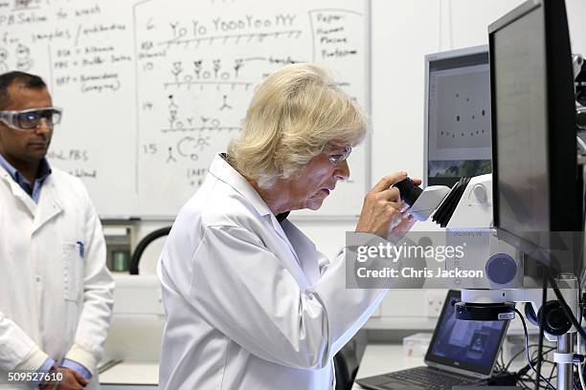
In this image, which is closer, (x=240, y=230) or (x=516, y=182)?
(x=516, y=182)

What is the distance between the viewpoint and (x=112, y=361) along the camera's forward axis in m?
2.68

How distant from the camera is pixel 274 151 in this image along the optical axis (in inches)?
49.1

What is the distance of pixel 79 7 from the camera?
2861 mm

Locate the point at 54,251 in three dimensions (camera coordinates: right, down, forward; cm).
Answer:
(-77, 18, 219)

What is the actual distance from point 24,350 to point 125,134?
1.08 metres

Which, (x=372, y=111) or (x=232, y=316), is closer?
(x=232, y=316)

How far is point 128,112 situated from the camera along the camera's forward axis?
282cm

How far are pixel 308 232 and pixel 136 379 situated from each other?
2.80 ft

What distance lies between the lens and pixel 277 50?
270cm

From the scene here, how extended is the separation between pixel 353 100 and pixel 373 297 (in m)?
0.38

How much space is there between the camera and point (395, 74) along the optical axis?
264cm

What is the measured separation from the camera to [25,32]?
2.90m

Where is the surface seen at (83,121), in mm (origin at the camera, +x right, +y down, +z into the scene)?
(-879, -308, 2859)

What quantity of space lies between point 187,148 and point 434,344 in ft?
4.23

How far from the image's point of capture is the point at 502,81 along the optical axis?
98 cm

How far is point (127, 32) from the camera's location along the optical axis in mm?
2820

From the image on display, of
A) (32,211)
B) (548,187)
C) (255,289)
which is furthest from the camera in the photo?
(32,211)

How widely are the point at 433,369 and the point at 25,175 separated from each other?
1459mm

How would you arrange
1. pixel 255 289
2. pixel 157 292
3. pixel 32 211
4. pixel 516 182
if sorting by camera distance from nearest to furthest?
pixel 516 182 < pixel 255 289 < pixel 32 211 < pixel 157 292

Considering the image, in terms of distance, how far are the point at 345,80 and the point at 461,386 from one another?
1544 millimetres

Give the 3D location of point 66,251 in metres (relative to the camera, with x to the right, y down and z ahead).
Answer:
(-0.74, 0.19, 2.22)

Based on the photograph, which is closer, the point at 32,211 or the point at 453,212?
the point at 453,212
